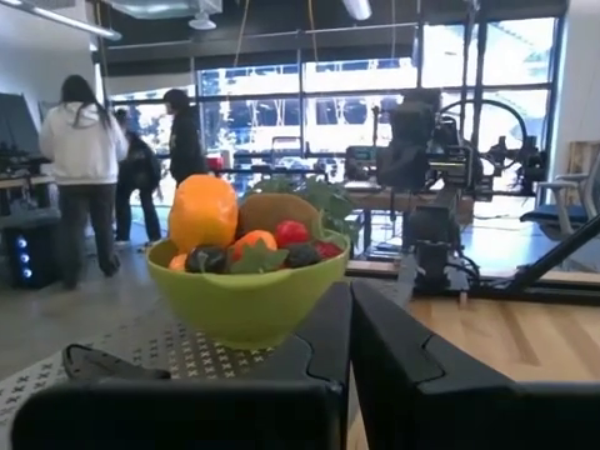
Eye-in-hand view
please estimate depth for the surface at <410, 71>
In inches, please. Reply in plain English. From the viewpoint of this photo, the surface at <410, 71> is 163.8 in away.
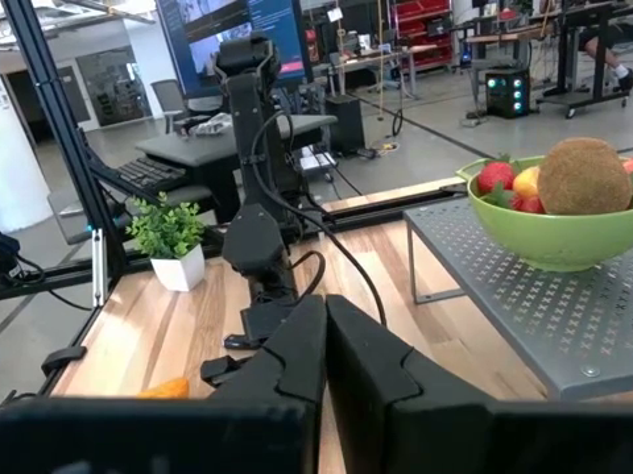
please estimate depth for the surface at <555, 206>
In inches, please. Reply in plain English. From the viewpoint of this photo, the surface at <555, 206> is 14.0 in away.
